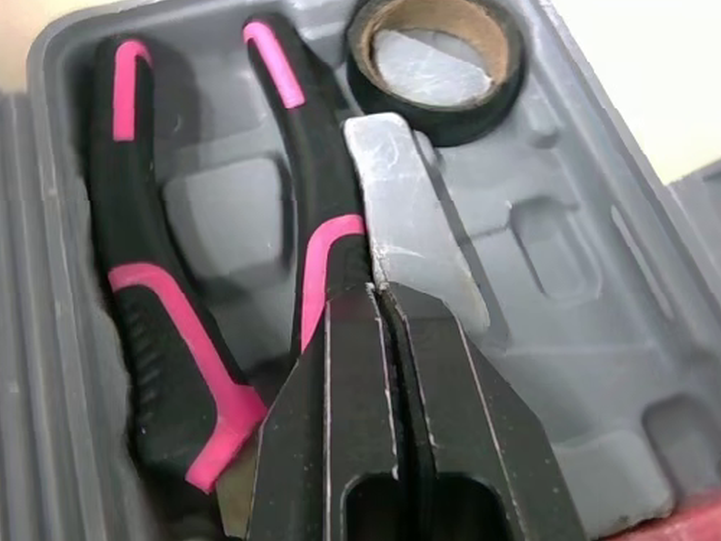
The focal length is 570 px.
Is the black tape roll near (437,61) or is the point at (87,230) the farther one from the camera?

The black tape roll near (437,61), by depth.

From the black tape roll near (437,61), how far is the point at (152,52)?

Around 0.065 metres, point to point.

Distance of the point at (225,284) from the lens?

About 0.112 metres.

